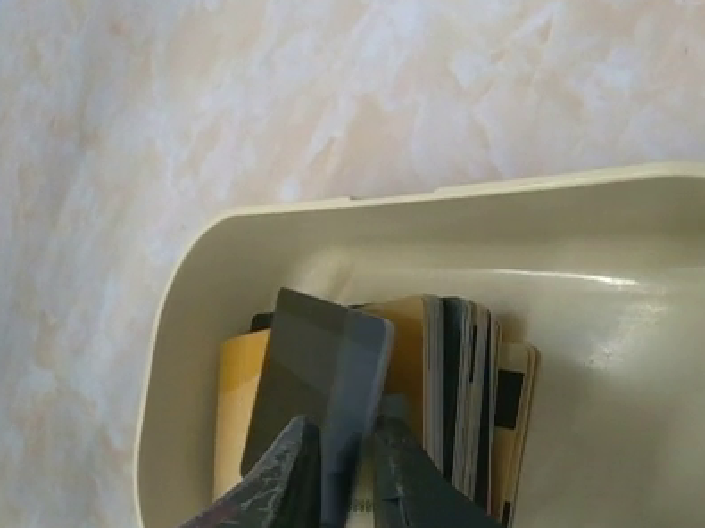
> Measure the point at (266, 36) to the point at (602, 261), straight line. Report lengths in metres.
Around 0.175m.
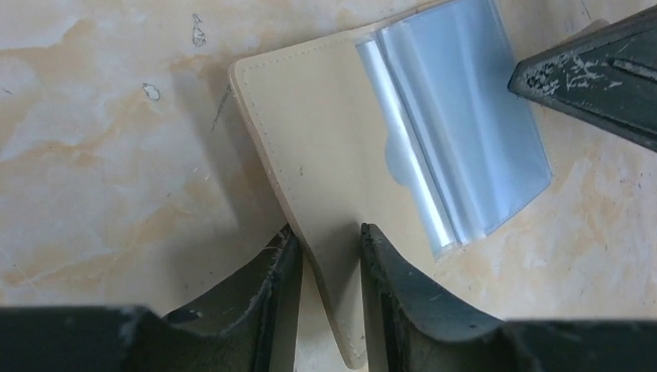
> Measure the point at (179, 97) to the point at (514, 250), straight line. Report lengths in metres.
Around 0.167m.
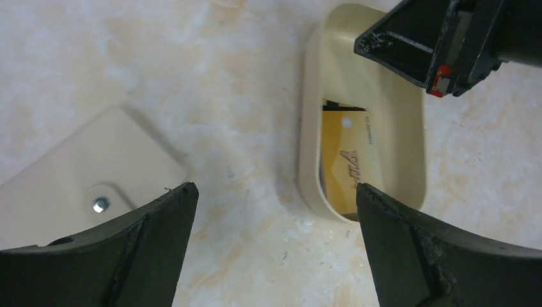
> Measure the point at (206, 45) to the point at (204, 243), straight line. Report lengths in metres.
Around 0.163m.
